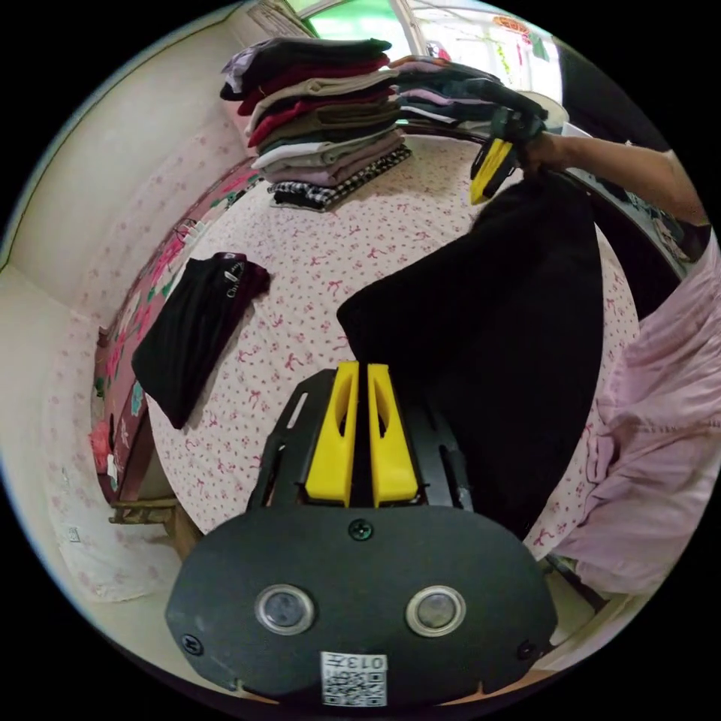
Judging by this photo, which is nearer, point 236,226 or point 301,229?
point 301,229

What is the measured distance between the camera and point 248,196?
0.651 m

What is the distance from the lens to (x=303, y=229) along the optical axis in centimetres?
43.9

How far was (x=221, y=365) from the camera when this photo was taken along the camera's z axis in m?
0.379

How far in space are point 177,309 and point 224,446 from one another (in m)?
0.321

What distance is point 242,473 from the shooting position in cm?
30.3

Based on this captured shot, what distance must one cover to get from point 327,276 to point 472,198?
1.209 feet

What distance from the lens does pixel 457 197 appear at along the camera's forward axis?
35.4cm

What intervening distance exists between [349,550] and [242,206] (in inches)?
40.79

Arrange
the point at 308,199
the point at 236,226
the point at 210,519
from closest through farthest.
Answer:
the point at 210,519 → the point at 308,199 → the point at 236,226

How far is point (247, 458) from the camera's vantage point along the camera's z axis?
1.011 ft

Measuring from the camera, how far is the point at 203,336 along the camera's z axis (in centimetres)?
34.2

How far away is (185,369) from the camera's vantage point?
0.328m

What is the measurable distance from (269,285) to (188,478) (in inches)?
18.44

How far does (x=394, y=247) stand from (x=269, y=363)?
0.999 ft

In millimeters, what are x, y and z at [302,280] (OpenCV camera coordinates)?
(-120, -167, 383)

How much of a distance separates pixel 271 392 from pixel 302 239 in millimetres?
347

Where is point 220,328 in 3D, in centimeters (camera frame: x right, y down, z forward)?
(-28.3, -7.4, 35.8)

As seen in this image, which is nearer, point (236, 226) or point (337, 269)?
point (337, 269)

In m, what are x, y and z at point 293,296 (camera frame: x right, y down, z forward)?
(-0.134, -0.133, 0.376)

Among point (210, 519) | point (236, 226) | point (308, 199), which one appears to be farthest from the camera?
point (236, 226)

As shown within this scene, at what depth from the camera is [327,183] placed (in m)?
0.388
